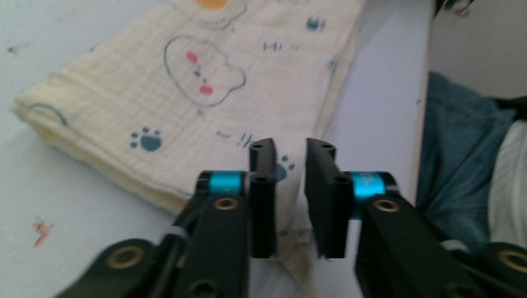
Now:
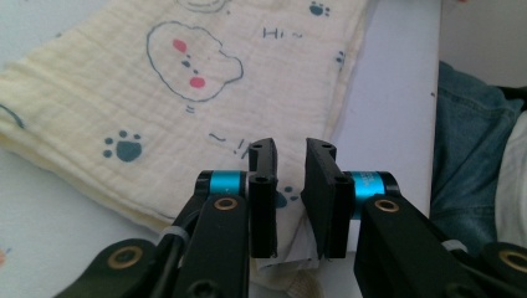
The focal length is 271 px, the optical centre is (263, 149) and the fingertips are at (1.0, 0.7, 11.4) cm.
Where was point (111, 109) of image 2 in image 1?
[135, 110]
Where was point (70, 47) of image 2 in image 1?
[101, 59]
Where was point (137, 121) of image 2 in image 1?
[157, 119]
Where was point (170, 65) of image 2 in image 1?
[184, 73]
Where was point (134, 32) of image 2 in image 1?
[154, 45]
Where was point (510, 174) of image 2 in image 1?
[502, 177]
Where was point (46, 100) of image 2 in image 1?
[84, 102]
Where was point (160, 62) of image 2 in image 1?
[176, 71]
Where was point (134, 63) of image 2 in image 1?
[154, 72]
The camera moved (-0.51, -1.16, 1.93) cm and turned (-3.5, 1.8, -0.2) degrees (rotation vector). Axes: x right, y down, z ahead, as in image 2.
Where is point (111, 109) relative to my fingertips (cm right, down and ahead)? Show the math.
Match in image 1: (135, 110)
Lens distortion: small
Without the rotation = (135, 110) rotated by (3.5, -1.8, 0.2) degrees = (123, 92)
Disparity in y = 92 - 109 = -17 px
Pixels from centre = 92 - 149 = -57 px
Depth = (focal length * move down - pixels from centre * move ahead) / disparity = (271 * (-1.16) - (-57) * 1.93) / (-17) = (-314.36 - (-110.01)) / (-17) = -204.35 / (-17) = 12.0 cm
Right of the camera = (x - centre x) * depth / focal length = (111 - 263) * 12.0 / 271 = -6.7 cm
Down from the camera = (y - centre y) * depth / focal length = (109 - 149) * 12.0 / 271 = -1.8 cm
From the fingertips = (right, down, depth) - fingertips = (-6.7, -1.8, 12.0) - (1.0, 0.7, 11.4) = (-7.7, -2.5, 0.6) cm
Would closing now pinch that exact spot? no
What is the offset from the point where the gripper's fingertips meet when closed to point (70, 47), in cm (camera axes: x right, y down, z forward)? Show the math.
Match in image 1: (101, 59)
Lens distortion: small
Without the rotation = (101, 59) rotated by (3.5, -1.8, 0.2) degrees = (86, 38)
Disparity in x = 86 - 70 = 16 px
Pixels from centre = 86 - 263 = -177 px
Depth = (focal length * move right - pixels from centre * move ahead) / disparity = (271 * (-0.51) - (-177) * 1.93) / 16 = (-138.21 - (-341.61)) / 16 = 203.4 / 16 = 12.7 cm
Right of the camera: about -9.2 cm
Down from the camera: about -4.9 cm
From the fingertips = (right, down, depth) - fingertips = (-9.2, -4.9, 12.7) - (1.0, 0.7, 11.4) = (-10.2, -5.6, 1.3) cm
Would closing now pinch that exact spot? no
